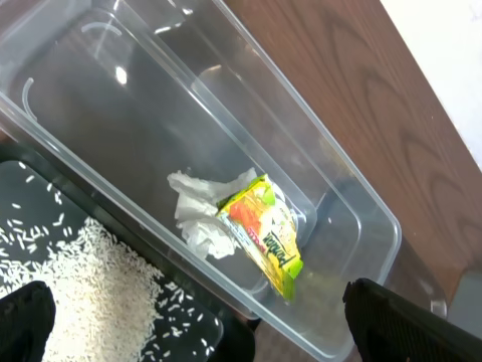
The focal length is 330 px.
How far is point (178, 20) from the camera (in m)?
0.240
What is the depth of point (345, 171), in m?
0.257
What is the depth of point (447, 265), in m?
0.503
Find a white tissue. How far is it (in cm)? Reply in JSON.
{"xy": [202, 192], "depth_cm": 27.7}
